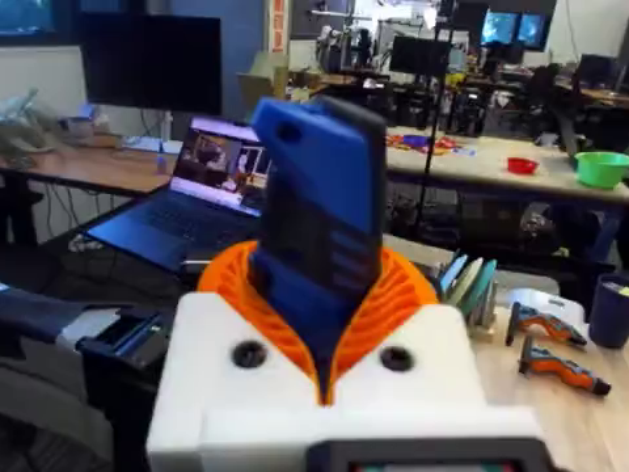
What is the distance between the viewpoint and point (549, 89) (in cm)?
511.7

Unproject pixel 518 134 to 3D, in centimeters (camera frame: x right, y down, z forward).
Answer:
(205.8, -102.9, 482.1)

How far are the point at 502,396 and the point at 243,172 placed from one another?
67.7 centimetres

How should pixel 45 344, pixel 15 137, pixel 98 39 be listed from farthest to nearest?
1. pixel 98 39
2. pixel 15 137
3. pixel 45 344

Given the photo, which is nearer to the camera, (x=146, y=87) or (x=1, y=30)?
(x=146, y=87)

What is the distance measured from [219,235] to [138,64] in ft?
3.73

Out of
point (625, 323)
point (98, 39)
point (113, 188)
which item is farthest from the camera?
point (98, 39)

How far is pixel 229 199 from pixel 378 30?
4714mm

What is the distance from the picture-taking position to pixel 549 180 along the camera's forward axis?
84.02 inches

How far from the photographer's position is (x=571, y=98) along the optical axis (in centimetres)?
508.8

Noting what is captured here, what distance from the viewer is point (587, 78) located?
5507 mm

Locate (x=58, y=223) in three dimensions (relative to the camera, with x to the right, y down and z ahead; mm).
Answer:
(-1377, -68, 2575)

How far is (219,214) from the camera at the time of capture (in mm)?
1053

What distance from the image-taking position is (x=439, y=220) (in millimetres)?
2990

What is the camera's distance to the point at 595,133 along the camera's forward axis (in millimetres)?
5109

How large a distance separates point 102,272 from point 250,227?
1722 millimetres

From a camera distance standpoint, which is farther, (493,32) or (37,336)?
(493,32)

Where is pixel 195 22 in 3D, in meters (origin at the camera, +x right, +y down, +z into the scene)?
(-0.413, -0.744, 1.658)

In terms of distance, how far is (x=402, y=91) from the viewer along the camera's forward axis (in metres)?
4.44

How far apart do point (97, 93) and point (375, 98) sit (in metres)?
2.94

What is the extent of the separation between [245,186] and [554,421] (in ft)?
2.35

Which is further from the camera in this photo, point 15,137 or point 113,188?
point 15,137

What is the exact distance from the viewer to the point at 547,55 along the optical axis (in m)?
5.54
